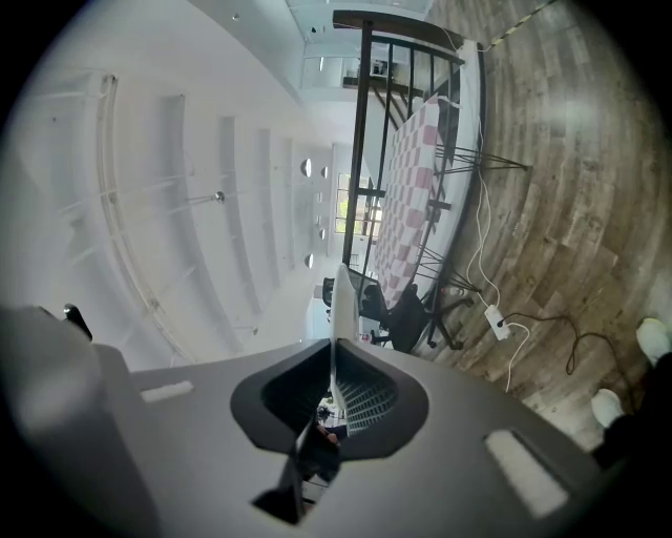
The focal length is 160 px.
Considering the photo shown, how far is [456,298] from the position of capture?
3.897 feet

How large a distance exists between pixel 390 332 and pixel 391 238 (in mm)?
973

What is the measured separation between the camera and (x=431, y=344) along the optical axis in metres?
1.44

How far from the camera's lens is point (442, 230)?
1408mm

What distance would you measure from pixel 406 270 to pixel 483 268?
0.76 m

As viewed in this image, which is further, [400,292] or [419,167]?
[400,292]

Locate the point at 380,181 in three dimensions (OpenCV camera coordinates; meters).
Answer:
(0.375, -0.724, 1.249)

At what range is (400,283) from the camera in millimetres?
873

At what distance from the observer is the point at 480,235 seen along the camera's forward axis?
1.01 metres

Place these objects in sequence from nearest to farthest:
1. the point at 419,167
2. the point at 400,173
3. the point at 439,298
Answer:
the point at 419,167 < the point at 400,173 < the point at 439,298

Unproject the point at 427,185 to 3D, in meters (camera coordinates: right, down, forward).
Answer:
(0.396, -0.349, 0.595)

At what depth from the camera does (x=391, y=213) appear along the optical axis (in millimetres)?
1018

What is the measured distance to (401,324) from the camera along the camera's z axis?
1.28 meters

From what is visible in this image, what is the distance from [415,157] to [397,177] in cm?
28.3

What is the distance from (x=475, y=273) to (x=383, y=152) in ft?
4.08

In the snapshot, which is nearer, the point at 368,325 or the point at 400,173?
the point at 400,173

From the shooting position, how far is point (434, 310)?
1.35 meters

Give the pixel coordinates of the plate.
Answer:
[336, 301]
